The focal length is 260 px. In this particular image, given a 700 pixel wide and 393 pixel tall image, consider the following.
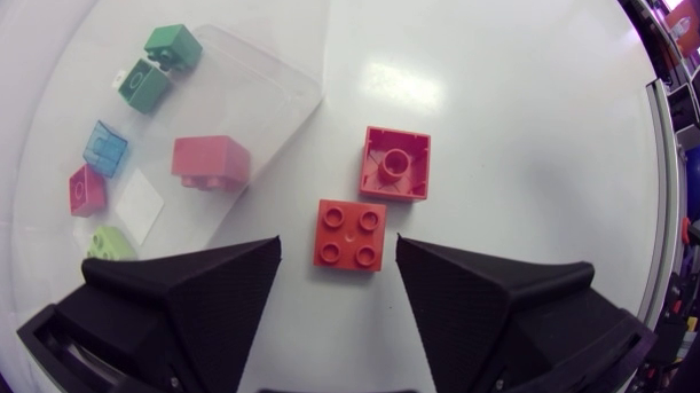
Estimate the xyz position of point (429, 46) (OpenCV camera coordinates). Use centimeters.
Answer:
(5.5, -10.1, 15.0)

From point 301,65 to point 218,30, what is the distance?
0.275 ft

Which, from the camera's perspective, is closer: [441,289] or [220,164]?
[441,289]

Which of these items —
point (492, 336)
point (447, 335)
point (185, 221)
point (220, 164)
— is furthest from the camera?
point (185, 221)

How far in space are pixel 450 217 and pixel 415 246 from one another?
0.189 feet

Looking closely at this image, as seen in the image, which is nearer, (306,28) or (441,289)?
(441,289)

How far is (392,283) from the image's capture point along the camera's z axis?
0.442ft

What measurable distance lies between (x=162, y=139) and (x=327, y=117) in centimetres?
11.6

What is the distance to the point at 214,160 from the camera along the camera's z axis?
110 millimetres

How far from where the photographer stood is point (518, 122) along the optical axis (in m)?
0.145

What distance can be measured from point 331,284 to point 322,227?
0.037 metres

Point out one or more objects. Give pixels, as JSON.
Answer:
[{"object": "clear container", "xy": [257, 92]}]

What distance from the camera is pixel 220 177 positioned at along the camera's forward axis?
111 millimetres

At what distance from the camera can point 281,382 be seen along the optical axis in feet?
0.417

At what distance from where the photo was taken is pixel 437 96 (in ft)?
0.478

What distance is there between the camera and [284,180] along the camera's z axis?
140 millimetres

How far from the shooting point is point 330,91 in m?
0.145

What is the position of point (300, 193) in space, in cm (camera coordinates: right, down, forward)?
(-2.7, -0.2, 13.9)
